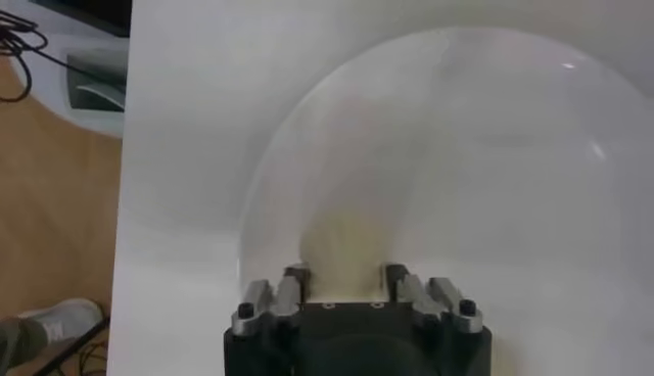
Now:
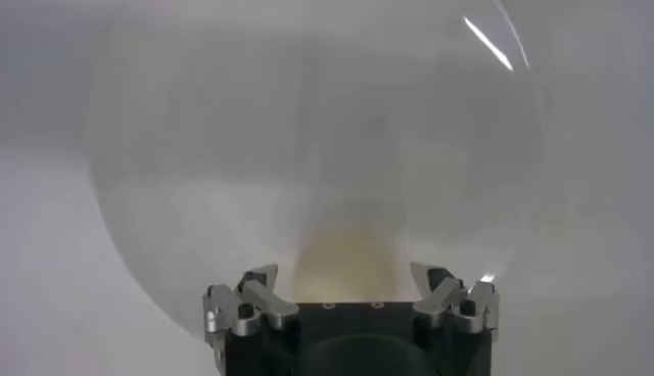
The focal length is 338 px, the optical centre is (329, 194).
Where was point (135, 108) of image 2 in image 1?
[280, 212]
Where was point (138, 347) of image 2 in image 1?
out of view
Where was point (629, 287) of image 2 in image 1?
out of view
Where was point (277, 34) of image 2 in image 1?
[417, 144]
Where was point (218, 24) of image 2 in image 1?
[362, 135]
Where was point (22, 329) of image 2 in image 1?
out of view
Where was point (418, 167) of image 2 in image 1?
[558, 281]
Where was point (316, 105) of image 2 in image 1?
[451, 213]
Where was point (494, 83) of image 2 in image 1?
out of view
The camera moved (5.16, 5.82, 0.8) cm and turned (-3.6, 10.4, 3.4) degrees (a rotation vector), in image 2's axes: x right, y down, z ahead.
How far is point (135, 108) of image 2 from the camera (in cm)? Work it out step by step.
Same point in image 1: (280, 212)
Lens distortion: small
Corrected for the turn = (280, 212) rotated by (3.6, -10.4, -3.4) degrees = (216, 196)
Parallax in y = 196 - 108 = 88 px
Pixels from centre = 196 - 194 = 2 px
Depth = (focal length · move down - pixels from centre · move ahead) / parallax = (338 · 5.82 - 2 · 0.8) / 88 = (1967.16 - 1.6) / 88 = 1965.56 / 88 = 22.3 cm
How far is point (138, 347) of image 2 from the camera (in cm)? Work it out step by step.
Same point in image 1: out of view, so can't triangulate
Depth ≈ 24.5 cm
